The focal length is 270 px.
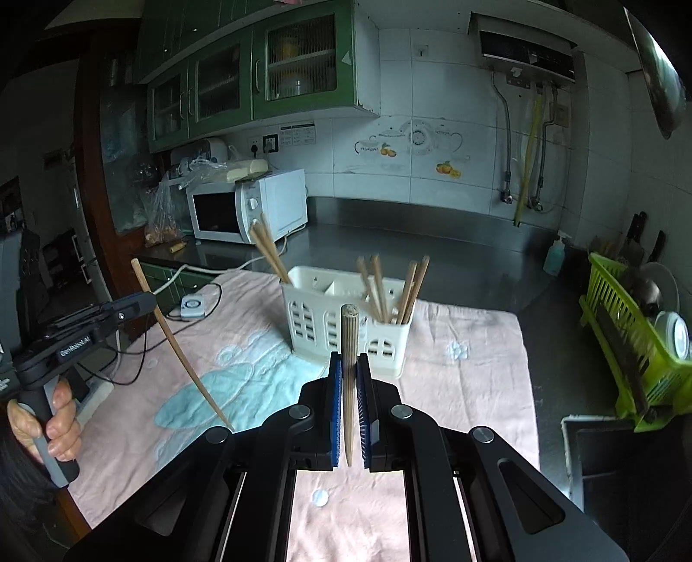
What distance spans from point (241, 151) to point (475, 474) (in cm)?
144.3

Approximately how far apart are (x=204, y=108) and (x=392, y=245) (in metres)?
0.949

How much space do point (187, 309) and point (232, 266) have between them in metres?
0.308

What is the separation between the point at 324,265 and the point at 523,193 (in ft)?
2.658

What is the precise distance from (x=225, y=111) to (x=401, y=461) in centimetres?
109.0

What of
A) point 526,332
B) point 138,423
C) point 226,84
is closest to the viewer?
point 138,423

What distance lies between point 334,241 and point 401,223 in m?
0.298

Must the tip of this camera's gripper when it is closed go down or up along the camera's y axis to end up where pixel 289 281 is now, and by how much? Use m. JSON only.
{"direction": "up", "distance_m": 0.056}

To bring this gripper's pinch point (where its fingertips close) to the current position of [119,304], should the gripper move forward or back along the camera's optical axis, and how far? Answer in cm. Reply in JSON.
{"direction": "forward", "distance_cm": 3.4}

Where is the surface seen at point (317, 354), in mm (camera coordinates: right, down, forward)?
(-46, 100, 433)

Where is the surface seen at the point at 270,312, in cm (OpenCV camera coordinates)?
(-16.5, 4.0, 56.9)

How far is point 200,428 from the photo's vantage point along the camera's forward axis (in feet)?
1.044

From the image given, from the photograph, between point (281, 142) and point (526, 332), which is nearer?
point (526, 332)

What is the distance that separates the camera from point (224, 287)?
665mm

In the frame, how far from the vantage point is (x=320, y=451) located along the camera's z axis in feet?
0.206

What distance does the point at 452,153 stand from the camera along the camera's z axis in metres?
0.861

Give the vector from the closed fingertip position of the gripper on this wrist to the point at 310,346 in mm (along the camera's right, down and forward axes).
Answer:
(-58, 49, 301)

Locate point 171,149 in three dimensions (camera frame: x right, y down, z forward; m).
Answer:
(-0.957, -0.794, 1.071)

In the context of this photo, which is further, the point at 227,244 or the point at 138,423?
the point at 227,244

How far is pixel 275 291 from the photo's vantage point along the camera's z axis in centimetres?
64.4

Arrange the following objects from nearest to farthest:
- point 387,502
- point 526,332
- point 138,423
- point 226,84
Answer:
1. point 387,502
2. point 138,423
3. point 526,332
4. point 226,84

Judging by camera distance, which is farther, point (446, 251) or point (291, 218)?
point (291, 218)

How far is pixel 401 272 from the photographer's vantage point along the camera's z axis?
0.757 meters

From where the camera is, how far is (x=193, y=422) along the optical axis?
1.065 feet

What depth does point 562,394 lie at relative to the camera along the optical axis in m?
0.347

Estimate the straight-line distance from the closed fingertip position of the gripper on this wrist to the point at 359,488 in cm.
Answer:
23.4

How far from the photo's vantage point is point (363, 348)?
389 mm
